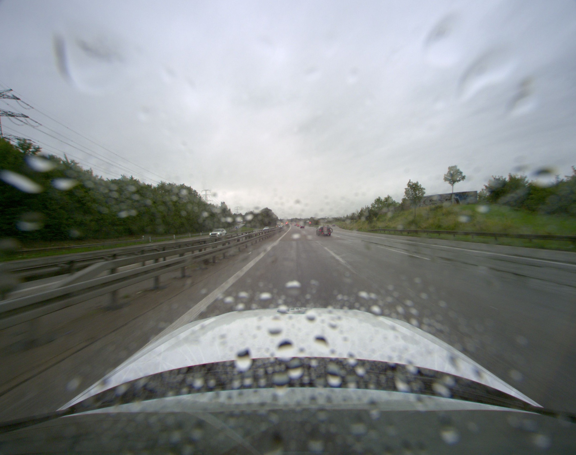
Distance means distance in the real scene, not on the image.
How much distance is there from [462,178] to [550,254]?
1161 inches

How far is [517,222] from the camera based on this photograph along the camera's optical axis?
1977 cm

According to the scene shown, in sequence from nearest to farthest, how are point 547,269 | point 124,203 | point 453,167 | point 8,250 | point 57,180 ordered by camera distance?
point 547,269
point 8,250
point 57,180
point 453,167
point 124,203

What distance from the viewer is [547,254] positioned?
9362 millimetres

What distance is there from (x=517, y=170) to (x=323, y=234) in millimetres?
27095

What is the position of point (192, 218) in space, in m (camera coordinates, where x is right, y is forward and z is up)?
(-33.44, 72.14, 2.49)

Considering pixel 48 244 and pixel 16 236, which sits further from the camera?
pixel 48 244

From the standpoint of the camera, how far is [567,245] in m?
11.0

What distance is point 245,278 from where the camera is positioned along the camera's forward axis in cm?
611

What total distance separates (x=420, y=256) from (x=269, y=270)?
22.4 feet

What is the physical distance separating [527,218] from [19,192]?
4978 centimetres

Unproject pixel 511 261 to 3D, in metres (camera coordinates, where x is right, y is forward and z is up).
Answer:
(8.05, 7.90, -1.29)

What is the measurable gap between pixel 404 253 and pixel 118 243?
40.5 meters

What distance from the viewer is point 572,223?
17296 mm

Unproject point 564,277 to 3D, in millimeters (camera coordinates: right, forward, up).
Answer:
(7064, 5583, -1318)

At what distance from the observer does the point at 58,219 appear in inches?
1017

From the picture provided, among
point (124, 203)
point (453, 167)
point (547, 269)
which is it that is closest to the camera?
point (547, 269)

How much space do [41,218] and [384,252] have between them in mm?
34405

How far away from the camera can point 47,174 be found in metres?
23.1

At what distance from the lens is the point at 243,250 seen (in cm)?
1319

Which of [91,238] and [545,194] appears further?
[91,238]

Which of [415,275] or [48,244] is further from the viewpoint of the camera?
[48,244]

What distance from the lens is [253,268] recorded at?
769 cm
